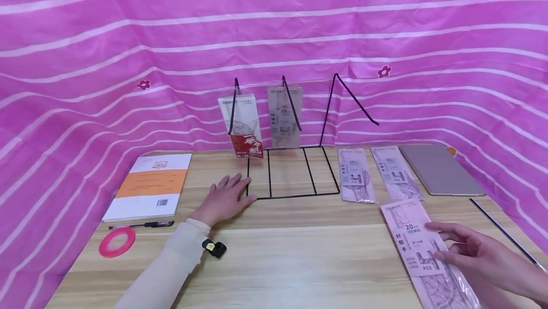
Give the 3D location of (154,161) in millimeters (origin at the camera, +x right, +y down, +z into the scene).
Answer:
(-388, 24, 632)

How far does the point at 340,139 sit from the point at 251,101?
0.351m

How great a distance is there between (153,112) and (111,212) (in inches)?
11.65

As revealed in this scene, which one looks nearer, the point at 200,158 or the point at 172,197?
the point at 172,197

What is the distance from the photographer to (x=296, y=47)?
440 mm

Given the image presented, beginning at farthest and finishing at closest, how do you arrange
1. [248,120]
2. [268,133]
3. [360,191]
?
[268,133], [360,191], [248,120]

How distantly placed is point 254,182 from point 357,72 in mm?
414

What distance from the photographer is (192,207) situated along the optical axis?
0.521 meters

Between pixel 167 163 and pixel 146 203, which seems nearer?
pixel 146 203

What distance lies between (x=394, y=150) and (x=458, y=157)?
0.646ft

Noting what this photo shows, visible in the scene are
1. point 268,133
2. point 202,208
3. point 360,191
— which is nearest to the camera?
point 202,208

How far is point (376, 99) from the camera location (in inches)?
22.35

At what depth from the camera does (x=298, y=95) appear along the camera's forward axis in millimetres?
474

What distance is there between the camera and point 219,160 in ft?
2.109

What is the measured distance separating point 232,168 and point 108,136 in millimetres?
331

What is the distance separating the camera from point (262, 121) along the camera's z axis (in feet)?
1.899

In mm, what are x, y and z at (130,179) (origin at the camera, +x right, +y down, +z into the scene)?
(-419, 79, 569)

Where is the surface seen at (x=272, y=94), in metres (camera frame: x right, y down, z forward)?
(-0.010, -0.159, 0.479)

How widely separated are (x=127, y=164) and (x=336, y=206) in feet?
2.039

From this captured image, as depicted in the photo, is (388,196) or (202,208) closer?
(202,208)

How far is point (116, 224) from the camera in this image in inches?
18.73

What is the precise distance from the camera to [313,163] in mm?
630

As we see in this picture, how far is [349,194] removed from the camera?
0.535m
